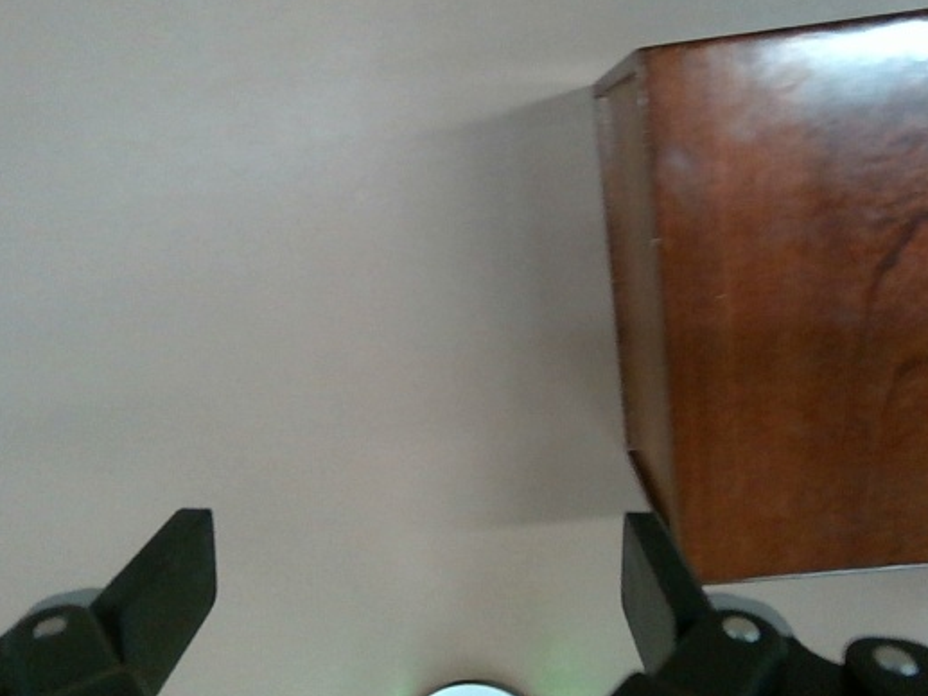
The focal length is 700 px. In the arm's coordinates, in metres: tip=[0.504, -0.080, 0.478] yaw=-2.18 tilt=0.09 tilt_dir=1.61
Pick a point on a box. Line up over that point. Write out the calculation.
Box: at (833, 298)
Spot straight below the gripper: (487, 279)
Offset right in the picture: about 0.217 m
Offset up in the picture: about 0.015 m (as if seen from straight overhead; perspective puts the point's pixel below the landing spot)
Picture right, in the arm's axes = (cos(yaw), sin(yaw)) = (cos(-2.18), sin(-2.18)) = (-0.572, -0.820)
Picture up, in the arm's axes = (-sin(yaw), cos(yaw)) = (0.820, -0.572)
Move = offset right * picture right + offset up * picture up = 0.217 * (-0.572, -0.820) + 0.015 * (0.820, -0.572) = (-0.112, -0.187) m
Goal = tip + move = (0.504, -0.080) + (-0.112, -0.187) = (0.392, -0.267) m
Distance to move = sqrt((-0.112)^2 + (-0.187)^2) = 0.218 m
Lined up to begin with (within 0.02 m)? 0.218 >= 0.02, so no
